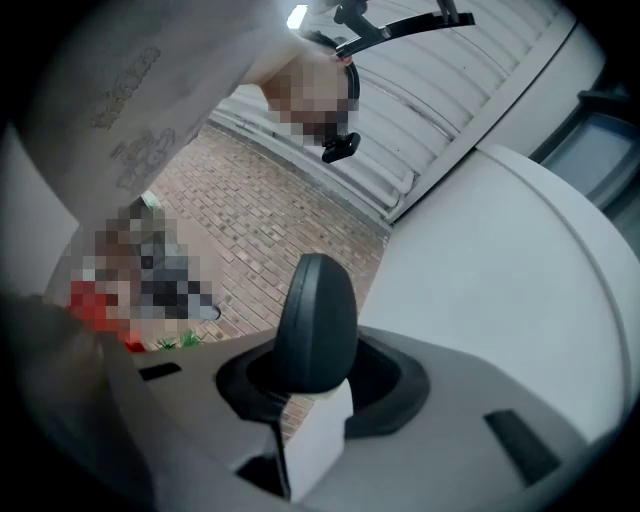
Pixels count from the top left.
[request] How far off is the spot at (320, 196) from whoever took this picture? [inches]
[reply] 53.6
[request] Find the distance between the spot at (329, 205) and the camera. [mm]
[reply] 1346
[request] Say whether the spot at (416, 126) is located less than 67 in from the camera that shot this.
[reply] yep
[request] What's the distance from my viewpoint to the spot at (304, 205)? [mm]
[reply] 1236
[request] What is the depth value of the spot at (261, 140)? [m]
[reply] 1.437
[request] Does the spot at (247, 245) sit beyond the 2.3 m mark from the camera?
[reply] nope
